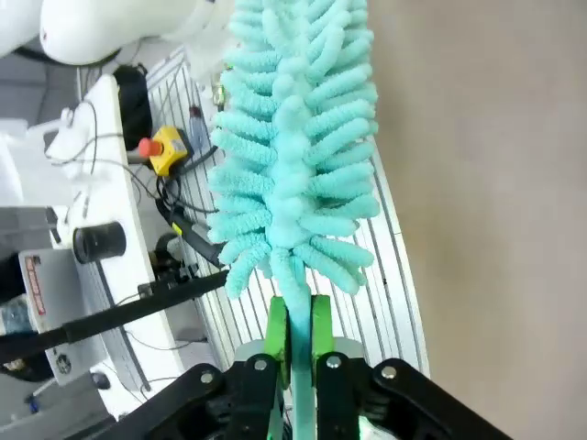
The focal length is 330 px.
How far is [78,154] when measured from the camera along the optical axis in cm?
69.7

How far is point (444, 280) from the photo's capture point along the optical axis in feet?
1.038

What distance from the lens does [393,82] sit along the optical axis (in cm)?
31.6

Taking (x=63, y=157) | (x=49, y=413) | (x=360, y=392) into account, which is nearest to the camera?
(x=360, y=392)

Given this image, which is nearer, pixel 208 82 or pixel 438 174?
pixel 438 174

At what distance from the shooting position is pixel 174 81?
0.664m

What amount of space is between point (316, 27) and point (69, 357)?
901 mm

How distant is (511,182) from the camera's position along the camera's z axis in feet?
0.889

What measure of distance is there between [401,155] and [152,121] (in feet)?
2.042

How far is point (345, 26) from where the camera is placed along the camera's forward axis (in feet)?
0.385

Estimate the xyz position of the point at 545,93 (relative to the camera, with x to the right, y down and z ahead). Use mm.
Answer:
(247, -131, 238)

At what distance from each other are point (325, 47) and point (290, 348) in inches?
4.60

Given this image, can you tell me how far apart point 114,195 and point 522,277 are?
2.449 ft

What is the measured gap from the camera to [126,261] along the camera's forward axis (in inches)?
26.22

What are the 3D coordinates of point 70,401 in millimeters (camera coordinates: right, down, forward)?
(-1397, 1091, 1526)

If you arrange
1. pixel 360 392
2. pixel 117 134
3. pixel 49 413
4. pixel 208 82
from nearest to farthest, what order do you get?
pixel 360 392, pixel 208 82, pixel 117 134, pixel 49 413

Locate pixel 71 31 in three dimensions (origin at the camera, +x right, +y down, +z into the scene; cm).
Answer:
(-22.2, -19.6, 23.6)

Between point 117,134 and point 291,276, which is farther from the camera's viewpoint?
point 117,134

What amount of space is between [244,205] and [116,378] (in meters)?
0.959

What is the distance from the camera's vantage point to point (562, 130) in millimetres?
234

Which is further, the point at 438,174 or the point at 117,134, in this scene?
the point at 117,134

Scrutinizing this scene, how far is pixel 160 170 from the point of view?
2.096 feet

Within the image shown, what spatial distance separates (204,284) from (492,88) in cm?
43.6
